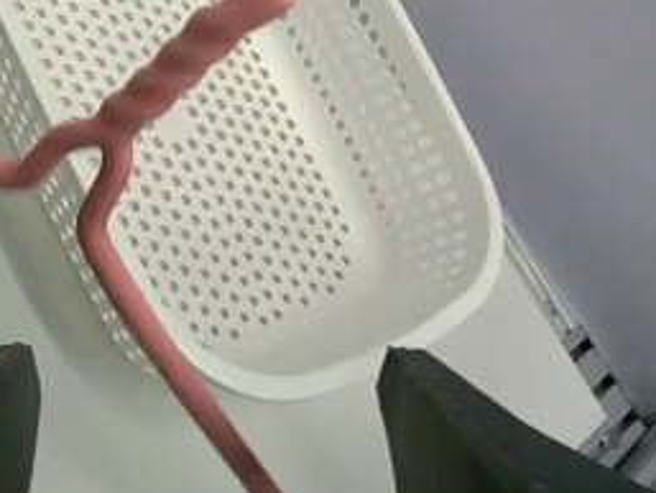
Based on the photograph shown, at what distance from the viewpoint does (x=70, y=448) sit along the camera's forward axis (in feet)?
1.496

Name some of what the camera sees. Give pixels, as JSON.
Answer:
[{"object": "pink hanger", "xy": [172, 90]}]

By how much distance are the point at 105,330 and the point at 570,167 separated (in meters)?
0.384

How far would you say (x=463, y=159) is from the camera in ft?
1.861

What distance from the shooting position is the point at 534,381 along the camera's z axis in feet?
2.166

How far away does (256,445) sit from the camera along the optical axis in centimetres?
51.7

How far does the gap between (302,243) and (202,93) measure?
0.346 feet

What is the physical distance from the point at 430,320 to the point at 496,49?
0.300m

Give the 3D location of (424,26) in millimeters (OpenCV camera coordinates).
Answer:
(71, -165, 759)

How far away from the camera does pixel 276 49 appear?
0.623 m

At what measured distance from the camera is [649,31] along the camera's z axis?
0.657 m

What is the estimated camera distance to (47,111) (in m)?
0.415

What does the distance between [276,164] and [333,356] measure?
0.130 m

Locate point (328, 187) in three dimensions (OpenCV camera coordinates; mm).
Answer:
(-1, -35, 607)

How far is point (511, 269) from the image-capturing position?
0.688 meters
